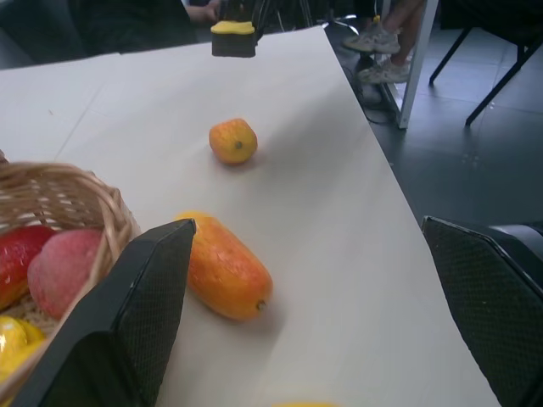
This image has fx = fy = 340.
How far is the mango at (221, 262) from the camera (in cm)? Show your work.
Real size ≈ 4.9 cm
Edges: (193, 291), (241, 242)
Apparent size = √((241 − 193)² + (291 − 242)²) = 69 px
Depth = focal length × real size / apparent size = 340 × 4.9 / 69 = 24.1 cm
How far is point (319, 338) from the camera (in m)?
0.234
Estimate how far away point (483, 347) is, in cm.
7.4
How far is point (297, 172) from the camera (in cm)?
36.3
